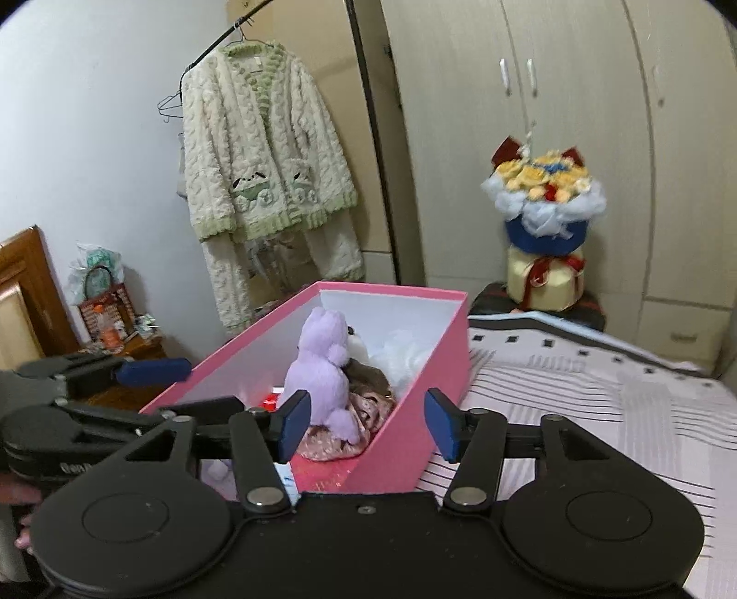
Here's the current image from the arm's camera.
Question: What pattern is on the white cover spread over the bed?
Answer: dark stripes

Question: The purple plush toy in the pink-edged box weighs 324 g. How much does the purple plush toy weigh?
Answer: The purple plush toy weighs 324 g.

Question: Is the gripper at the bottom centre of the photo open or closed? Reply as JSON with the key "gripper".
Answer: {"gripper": "open"}

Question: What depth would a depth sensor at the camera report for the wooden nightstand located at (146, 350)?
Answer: ~39.5 inches.

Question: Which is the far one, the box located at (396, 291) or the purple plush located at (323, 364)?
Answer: The box.

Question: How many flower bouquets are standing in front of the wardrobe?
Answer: There is one flower bouquet in front of the wardrobe.

